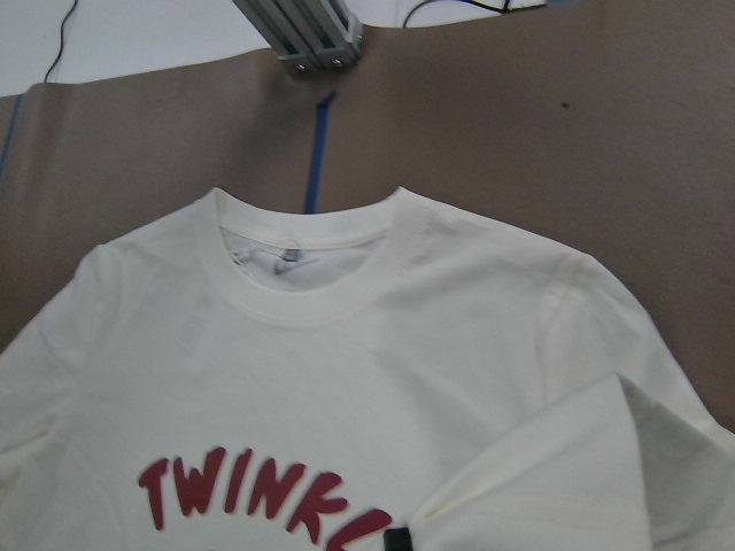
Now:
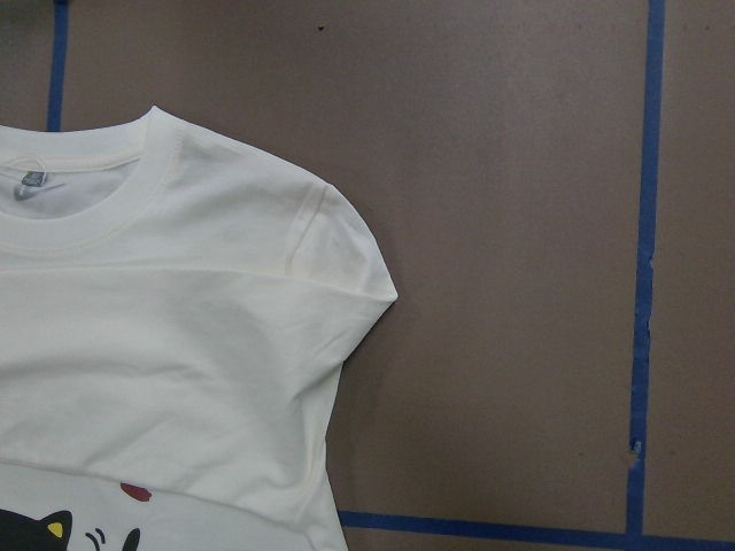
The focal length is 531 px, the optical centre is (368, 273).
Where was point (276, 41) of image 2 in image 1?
[523, 121]
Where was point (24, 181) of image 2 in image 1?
[283, 257]
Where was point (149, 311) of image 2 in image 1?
[390, 385]
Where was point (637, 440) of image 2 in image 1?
out of view
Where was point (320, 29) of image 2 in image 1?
[565, 106]
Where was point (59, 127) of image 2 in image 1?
[315, 211]
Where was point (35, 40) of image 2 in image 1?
[299, 138]
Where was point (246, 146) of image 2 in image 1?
[492, 220]
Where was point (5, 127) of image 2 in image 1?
[269, 212]
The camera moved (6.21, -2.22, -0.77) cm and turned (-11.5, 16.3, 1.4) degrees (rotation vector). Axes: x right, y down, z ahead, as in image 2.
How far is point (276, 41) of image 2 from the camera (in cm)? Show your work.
In image 1: (523, 121)
Lens distortion: small
With the camera's turn undone = (523, 121) rotated by (11.5, -16.3, -1.4) degrees = (368, 4)
Disparity in x = 368 − 276 = 92 px
Pixels from centre = 368 − 368 = 0 px
Depth = (focal length × move right − pixels from centre × move ahead) / disparity = (531 × 6.21 − 0 × (-0.77)) / 92 = (3297.51 − 0) / 92 = 3297.51 / 92 = 35.8 cm
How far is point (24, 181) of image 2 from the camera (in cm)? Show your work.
In image 1: (283, 257)
Lens distortion: small
With the camera's turn undone = (283, 257) rotated by (11.5, -16.3, -1.4) degrees = (109, 145)
Disparity in x = 109 − 24 = 85 px
Pixels from centre = 109 − 368 = -259 px
Depth = (focal length × move right − pixels from centre × move ahead) / disparity = (531 × 6.21 − (-259) × (-0.77)) / 85 = (3297.51 − 199.43) / 85 = 3098.08 / 85 = 36.4 cm
